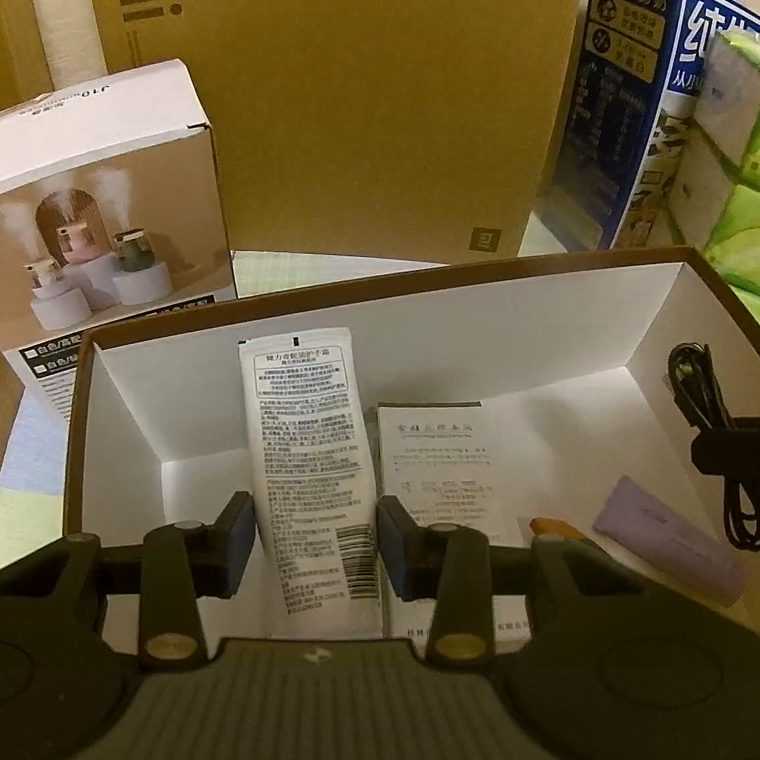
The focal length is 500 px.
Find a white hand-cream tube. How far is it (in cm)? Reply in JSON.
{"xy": [308, 467], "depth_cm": 15.9}
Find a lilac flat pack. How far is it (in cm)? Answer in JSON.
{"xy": [669, 540], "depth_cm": 22.7}
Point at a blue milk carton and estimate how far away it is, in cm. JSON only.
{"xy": [636, 96], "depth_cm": 25.6}
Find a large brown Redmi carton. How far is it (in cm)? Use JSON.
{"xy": [365, 96], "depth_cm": 27.9}
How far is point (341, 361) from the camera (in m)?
0.181
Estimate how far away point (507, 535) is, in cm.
18.9
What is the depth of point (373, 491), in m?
0.156
